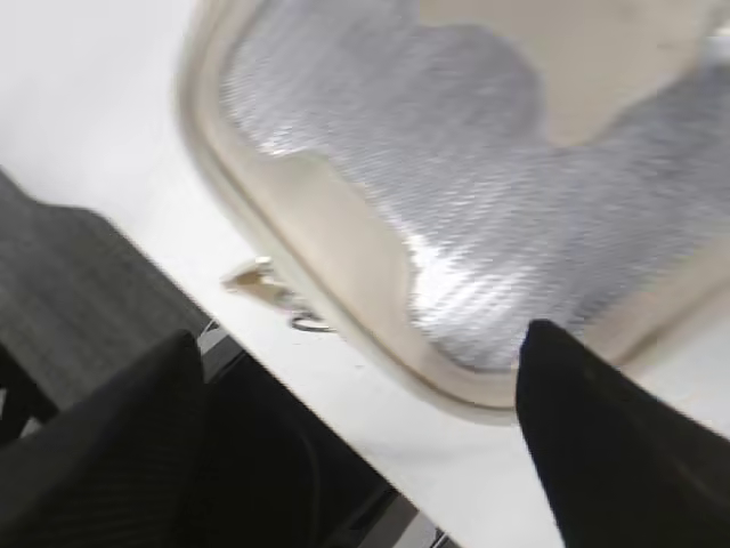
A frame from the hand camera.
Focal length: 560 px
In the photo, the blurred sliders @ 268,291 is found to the left of the gripper.
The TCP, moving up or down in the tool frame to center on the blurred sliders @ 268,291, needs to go 3 inches down.
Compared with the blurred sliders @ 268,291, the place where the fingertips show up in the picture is lower.
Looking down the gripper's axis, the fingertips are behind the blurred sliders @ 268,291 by 7 inches.
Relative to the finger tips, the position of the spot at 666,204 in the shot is higher.
